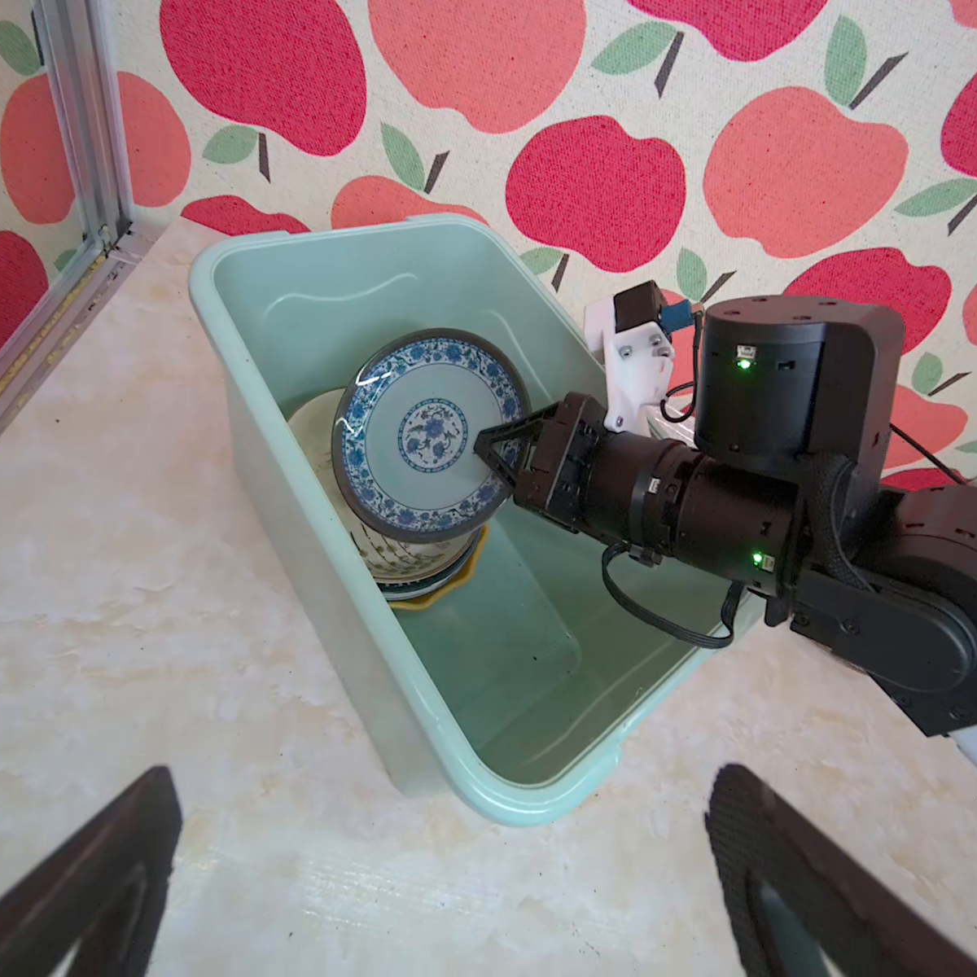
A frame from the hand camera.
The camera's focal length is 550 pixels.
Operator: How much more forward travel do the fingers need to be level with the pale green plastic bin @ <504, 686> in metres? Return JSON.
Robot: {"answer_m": 0.273}
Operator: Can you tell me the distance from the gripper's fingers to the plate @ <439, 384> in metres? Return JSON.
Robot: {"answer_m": 0.334}
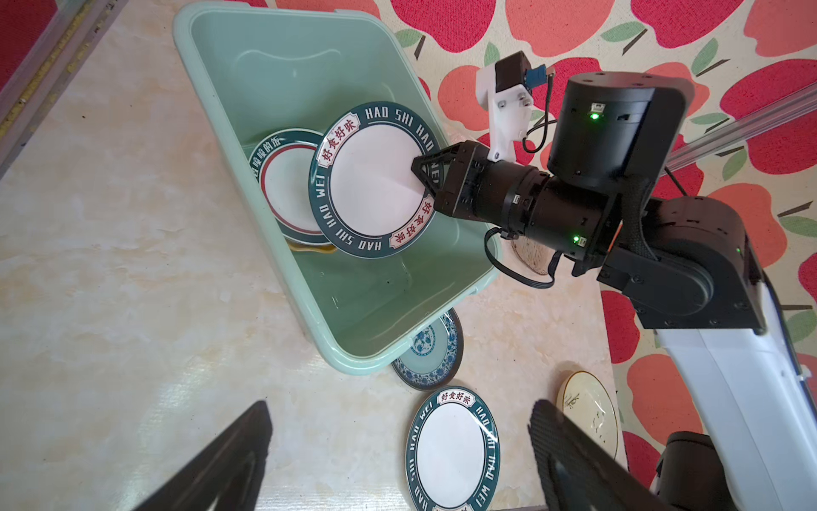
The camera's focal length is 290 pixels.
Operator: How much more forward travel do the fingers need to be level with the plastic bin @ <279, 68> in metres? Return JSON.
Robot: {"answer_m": 0.361}
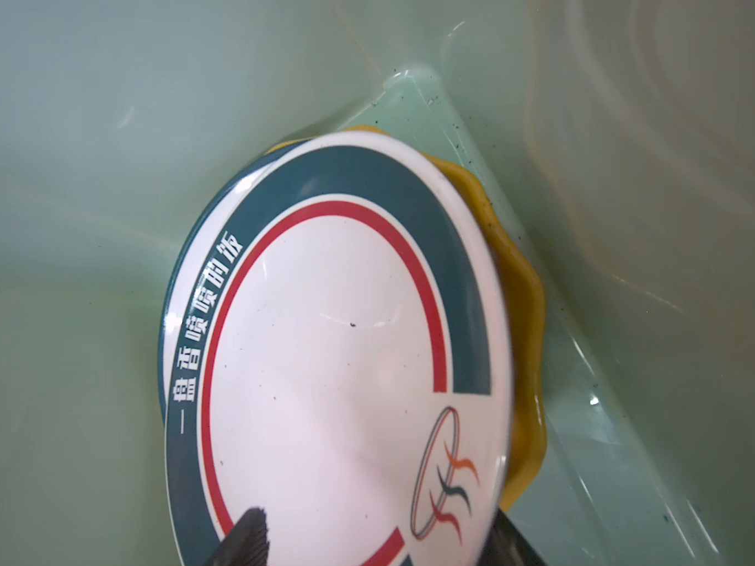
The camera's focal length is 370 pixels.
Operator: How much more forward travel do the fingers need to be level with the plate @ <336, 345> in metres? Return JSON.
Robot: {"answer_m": 0.058}
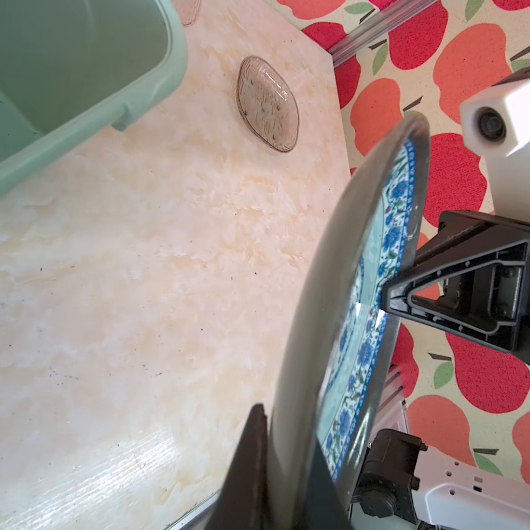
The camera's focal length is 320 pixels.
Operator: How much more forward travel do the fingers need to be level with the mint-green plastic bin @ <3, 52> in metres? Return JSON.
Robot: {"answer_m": 0.229}
